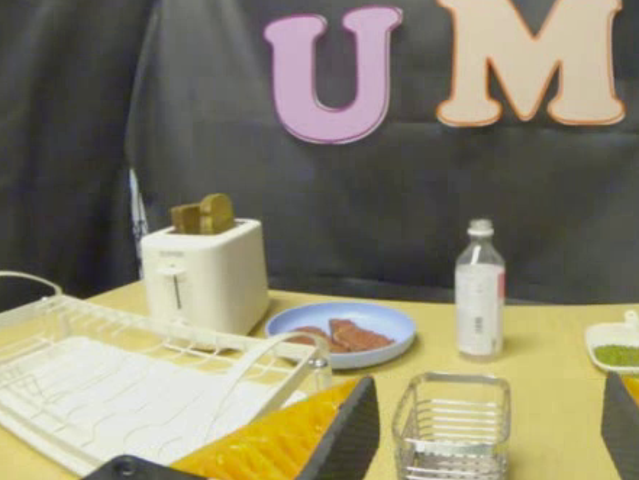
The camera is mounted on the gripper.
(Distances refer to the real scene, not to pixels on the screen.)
Distance from pixel (468, 60) to pixel (138, 19)? Roughly is fine.
Answer:
86 cm
Distance from pixel (619, 206) to pixel (483, 131)? Roughly is fine.
Answer:
32 cm
Distance from pixel (360, 277) to pixel (125, 170)? Roughly is fine.
Answer:
68 cm
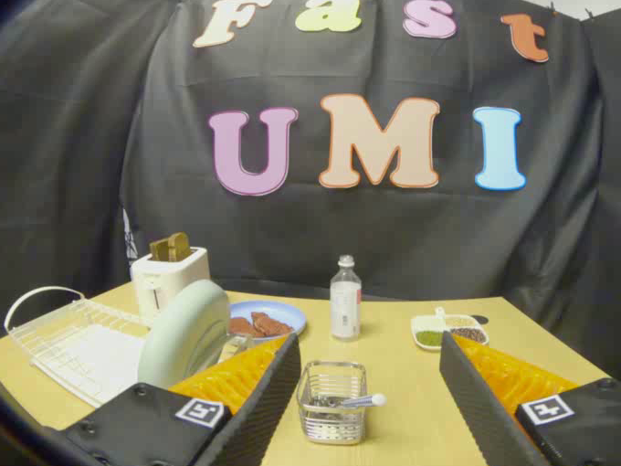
Distance from pixel (471, 272) to pixel (372, 47)? Roughly is fine.
Answer:
92 cm
Distance from pixel (159, 105) to pixel (389, 164)? Roughly is fine.
Answer:
89 cm
Distance from pixel (165, 111) to pixel (473, 415)? Roughly is fine.
Answer:
119 cm
